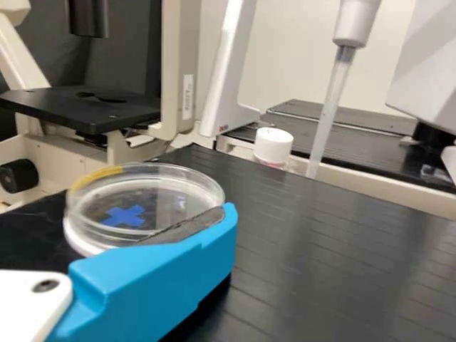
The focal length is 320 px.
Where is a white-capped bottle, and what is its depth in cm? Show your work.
Location: (273, 147)
Edges: (254, 142), (290, 151)
Span in pixels = sqrt((290 - 254)**2 + (151 - 142)**2) = 37 px
Real span ~ 3.2 cm
Distance = focal length * real span / span in pixels = 320 * 3.2 / 37 = 27.7 cm
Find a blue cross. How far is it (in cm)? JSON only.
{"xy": [124, 216], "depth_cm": 15.5}
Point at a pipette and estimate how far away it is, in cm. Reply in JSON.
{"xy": [342, 79], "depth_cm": 26.3}
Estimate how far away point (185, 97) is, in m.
0.285
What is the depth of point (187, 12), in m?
0.262
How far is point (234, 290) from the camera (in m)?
0.128
